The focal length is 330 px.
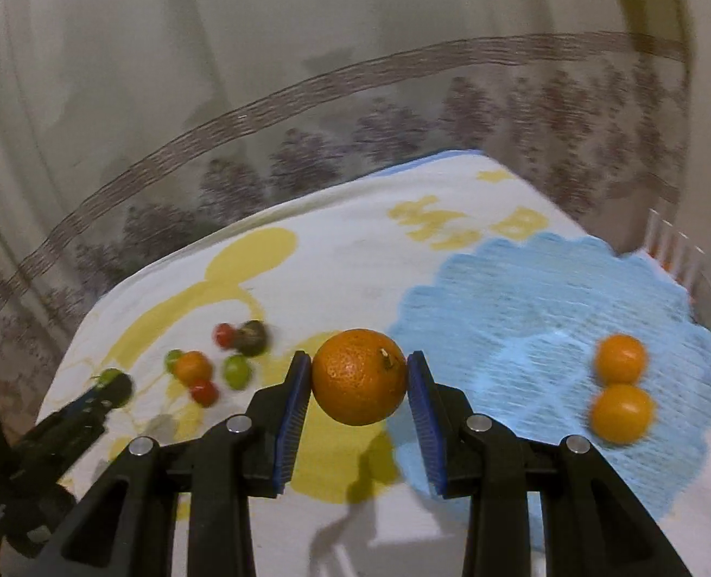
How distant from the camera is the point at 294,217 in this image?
0.505 m

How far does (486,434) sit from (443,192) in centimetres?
37.5

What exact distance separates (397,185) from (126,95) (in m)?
0.488

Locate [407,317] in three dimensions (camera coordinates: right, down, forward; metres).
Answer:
(0.033, 0.019, 0.211)

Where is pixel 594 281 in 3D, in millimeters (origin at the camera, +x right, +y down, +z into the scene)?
(182, -4, 208)

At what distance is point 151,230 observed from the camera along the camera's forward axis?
22.77 inches

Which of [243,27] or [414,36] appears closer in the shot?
[243,27]

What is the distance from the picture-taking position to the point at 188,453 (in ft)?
0.219

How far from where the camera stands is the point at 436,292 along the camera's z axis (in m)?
0.227

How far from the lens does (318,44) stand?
0.424 m

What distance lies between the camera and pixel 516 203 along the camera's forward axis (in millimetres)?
349

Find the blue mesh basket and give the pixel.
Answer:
(539, 313)

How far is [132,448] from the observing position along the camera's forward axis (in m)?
0.060

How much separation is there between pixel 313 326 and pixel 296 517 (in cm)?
18.0

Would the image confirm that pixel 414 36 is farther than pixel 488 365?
Yes

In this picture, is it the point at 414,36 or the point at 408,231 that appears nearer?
the point at 408,231

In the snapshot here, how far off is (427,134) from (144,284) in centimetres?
57.1

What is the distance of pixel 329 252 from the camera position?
40.1cm
